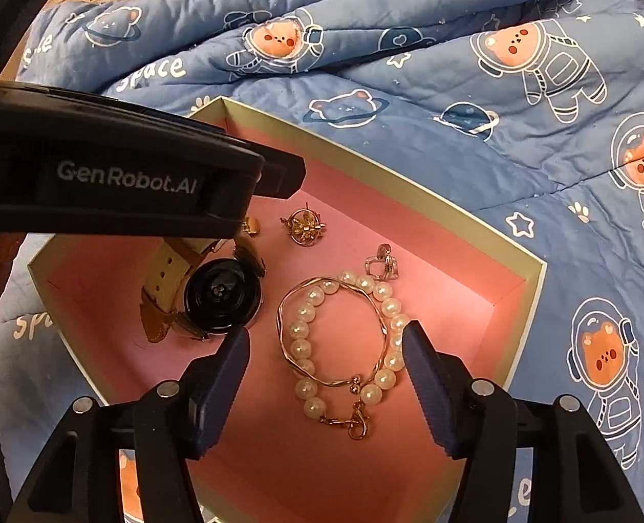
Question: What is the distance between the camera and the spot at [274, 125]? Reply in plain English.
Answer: The spot at [274, 125] is at a depth of 15.7 centimetres.

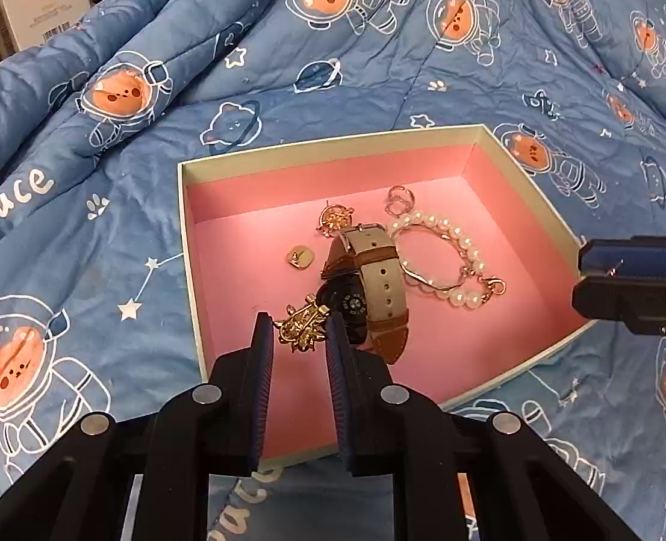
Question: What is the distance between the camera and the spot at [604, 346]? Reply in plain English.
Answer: The spot at [604, 346] is at a depth of 19.4 centimetres.

